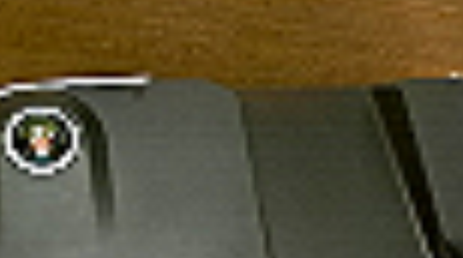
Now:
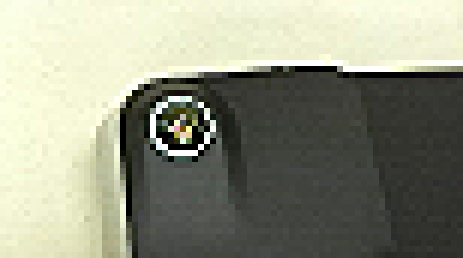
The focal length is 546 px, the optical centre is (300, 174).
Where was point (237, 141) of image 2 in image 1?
[104, 155]
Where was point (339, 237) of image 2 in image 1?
[209, 255]
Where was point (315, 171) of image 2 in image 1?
[187, 187]
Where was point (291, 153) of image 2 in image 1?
[162, 168]
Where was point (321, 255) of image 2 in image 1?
out of view
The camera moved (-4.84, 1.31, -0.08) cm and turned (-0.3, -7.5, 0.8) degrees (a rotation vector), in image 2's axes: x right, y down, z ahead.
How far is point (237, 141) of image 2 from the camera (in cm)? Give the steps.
Match in image 1: (104, 155)
Lens distortion: small
Without the rotation = (104, 155) rotated by (0.3, 7.5, -0.8) degrees = (181, 155)
Disparity in x = 181 − 237 = -56 px
Pixels from centre = 181 − 300 = -119 px
Depth = (focal length × move right − pixels from centre × move ahead) ÷ disparity = (546 × (-4.84) − (-119) × (-0.08)) ÷ (-56) = (-2642.64 − 9.52) ÷ (-56) = -2652.16 ÷ (-56) = 47.4 cm
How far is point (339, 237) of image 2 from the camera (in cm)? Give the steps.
Match in image 1: (209, 255)
Lens distortion: small
Without the rotation = (209, 255) rotated by (0.3, 7.5, -0.8) degrees = (282, 252)
Disparity in x = 282 − 339 = -57 px
Pixels from centre = 282 − 300 = -18 px
Depth = (focal length × move right − pixels from centre × move ahead) ÷ disparity = (546 × (-4.84) − (-18) × (-0.08)) ÷ (-57) = (-2642.64 − 1.44) ÷ (-57) = -2644.08 ÷ (-57) = 46.4 cm
